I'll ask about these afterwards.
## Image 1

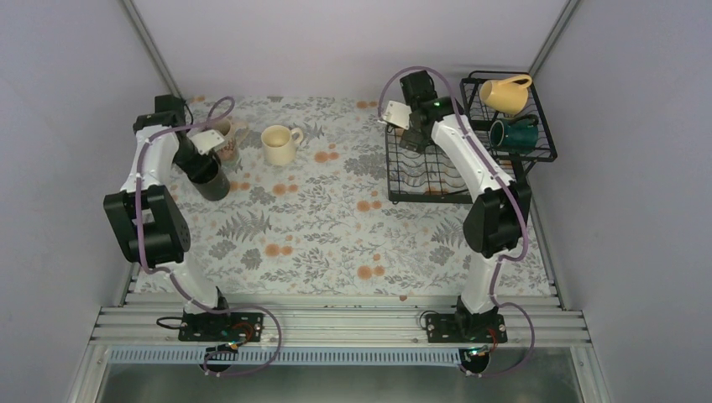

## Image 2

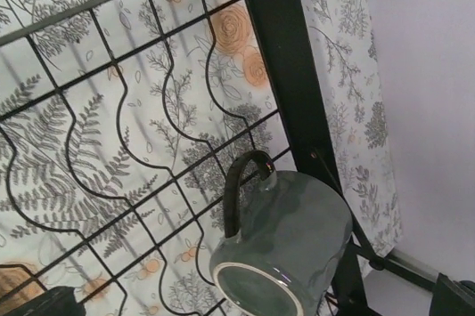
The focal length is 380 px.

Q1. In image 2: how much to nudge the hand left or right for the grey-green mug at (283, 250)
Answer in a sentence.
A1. The left/right gap between the gripper fingers and the grey-green mug at (283, 250) measures 0.012 m right.

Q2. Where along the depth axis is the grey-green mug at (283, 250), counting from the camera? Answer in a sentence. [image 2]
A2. Along the camera's viewing axis, the grey-green mug at (283, 250) is 0.253 m out.

